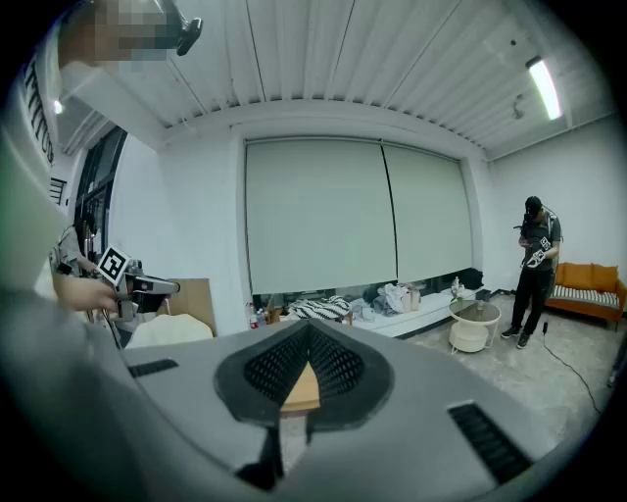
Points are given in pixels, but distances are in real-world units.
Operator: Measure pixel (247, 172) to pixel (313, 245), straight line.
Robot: The 3D distance between pixel (247, 172) and pixel (313, 245) comes to 3.8 feet.
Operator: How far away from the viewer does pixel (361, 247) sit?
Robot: As far as I can tell, pixel (361, 247) is 5.4 feet from the camera.
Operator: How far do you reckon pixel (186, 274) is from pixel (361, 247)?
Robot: In the real scene, pixel (186, 274) and pixel (361, 247) are separated by 6.5 feet, point to point.
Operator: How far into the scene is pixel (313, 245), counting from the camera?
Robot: From where the picture was taken, pixel (313, 245) is about 5.3 feet away.
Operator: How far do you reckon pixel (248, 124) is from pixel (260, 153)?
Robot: The direct distance between pixel (248, 124) and pixel (260, 153) works out to 1.2 feet.
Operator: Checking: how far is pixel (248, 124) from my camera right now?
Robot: From the viewpoint of this photo, pixel (248, 124) is 4.4 feet away.
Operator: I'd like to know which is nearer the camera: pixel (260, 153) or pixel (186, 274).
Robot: From the camera's viewpoint, the closer of pixel (260, 153) and pixel (186, 274) is pixel (186, 274).
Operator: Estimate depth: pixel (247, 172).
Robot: Measured from the camera, pixel (247, 172) is 5.1 feet away.
